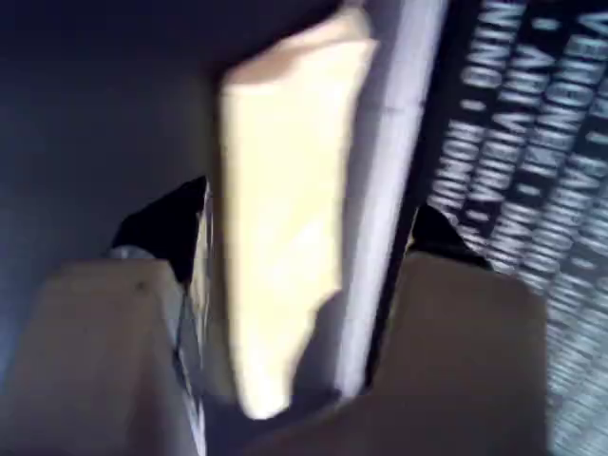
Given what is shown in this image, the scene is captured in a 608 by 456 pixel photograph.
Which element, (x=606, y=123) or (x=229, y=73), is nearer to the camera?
(x=229, y=73)

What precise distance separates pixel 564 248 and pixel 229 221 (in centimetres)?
43.8

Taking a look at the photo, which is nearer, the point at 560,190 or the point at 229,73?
the point at 229,73

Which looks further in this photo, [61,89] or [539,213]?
[539,213]

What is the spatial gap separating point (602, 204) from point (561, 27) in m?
0.194

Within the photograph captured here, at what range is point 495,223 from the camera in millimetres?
606

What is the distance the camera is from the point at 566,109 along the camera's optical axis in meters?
0.494

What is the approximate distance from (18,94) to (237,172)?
0.141 meters

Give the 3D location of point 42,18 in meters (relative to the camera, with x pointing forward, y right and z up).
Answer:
(0.201, -0.097, 0.088)

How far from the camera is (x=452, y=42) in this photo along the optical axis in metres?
0.508

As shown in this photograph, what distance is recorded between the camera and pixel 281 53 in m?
0.308

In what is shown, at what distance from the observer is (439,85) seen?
0.541m

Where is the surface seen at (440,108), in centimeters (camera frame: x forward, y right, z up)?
(55.6, 17.6, 14.1)

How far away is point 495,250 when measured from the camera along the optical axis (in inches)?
24.69

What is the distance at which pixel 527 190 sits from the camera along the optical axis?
0.562 metres

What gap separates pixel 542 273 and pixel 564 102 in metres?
0.219

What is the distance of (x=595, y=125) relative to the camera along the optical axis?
1.606 ft

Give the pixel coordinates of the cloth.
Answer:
[286, 209]
